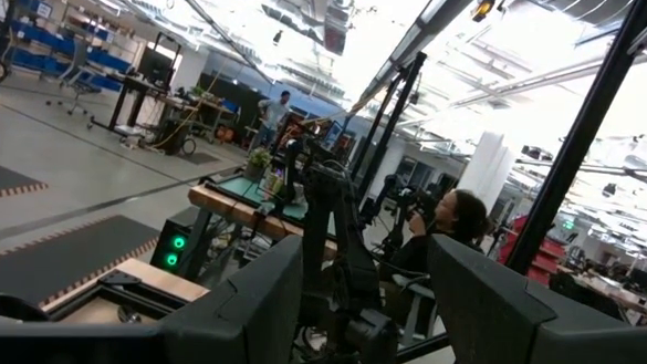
<question>Is pixel (34, 183) more distant from the camera than 5 meters?</question>
<answer>Nope</answer>
<question>Camera distance of pixel (458, 308)? Reply in plain English.</question>
<answer>It's 0.08 meters away.</answer>
<question>How far is pixel (263, 16) from where the picture was taken? Reply in plain English.</question>
<answer>Maybe 5.66 meters.</answer>
<question>Measure how far pixel (34, 183) and pixel (102, 7) are from each other. Reply in plain English.</question>
<answer>They're about 3.56 meters apart.</answer>
<question>What's the depth of pixel (283, 71) in this frame? Reply in plain English.</question>
<answer>Roughly 5.86 meters from the viewpoint.</answer>
